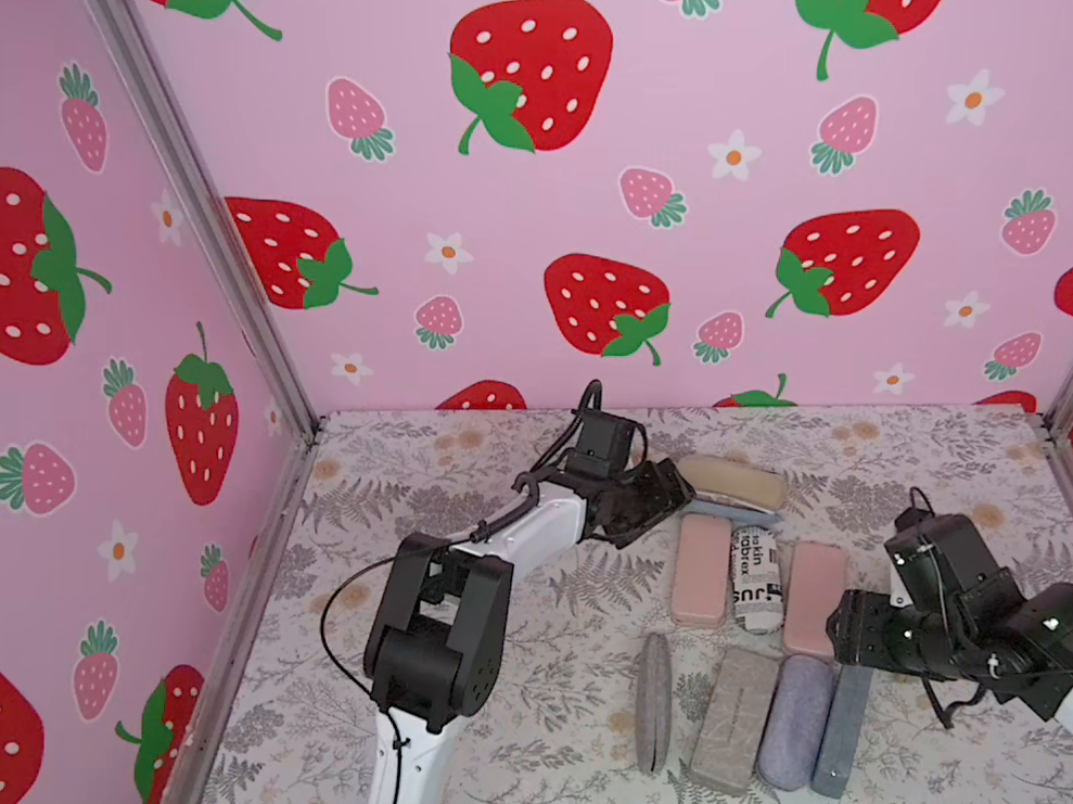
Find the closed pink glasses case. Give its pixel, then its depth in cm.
(702, 556), 106.2 cm
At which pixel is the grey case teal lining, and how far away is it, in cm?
(727, 737), 87.8 cm
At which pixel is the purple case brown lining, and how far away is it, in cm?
(801, 706), 90.3 cm
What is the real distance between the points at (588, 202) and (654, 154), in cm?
10.3
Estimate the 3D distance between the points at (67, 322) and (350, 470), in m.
0.45
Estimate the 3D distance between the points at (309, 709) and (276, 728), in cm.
4.1
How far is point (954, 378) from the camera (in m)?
1.22
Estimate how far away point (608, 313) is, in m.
1.12
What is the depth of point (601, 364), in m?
1.19
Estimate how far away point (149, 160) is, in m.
0.90
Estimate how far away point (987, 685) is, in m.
0.55
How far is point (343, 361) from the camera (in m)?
1.19
